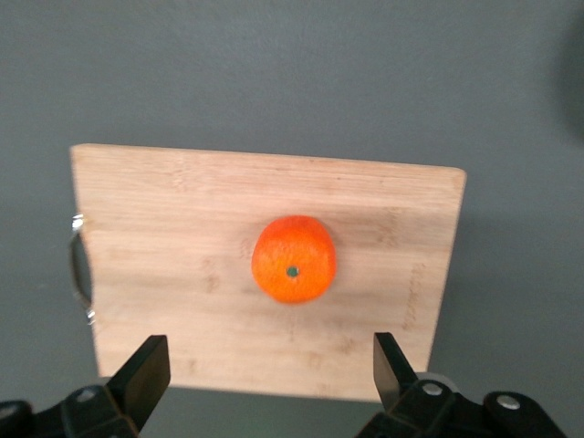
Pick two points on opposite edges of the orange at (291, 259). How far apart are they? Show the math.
Actual size ≈ 6.2 cm
Edge pixels: (252, 259), (335, 259)
Size in pixels = 335 − 252 = 83 px
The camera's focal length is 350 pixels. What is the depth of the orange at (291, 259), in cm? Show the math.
Distance from the camera = focal length × actual size / size in pixels = 350 × 6.2 / 83 = 26.1 cm
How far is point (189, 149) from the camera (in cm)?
30.3
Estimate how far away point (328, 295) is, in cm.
32.6
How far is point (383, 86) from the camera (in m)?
0.286
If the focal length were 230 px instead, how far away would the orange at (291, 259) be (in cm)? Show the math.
Distance from the camera = focal length × actual size / size in pixels = 230 × 6.2 / 83 = 17.2 cm
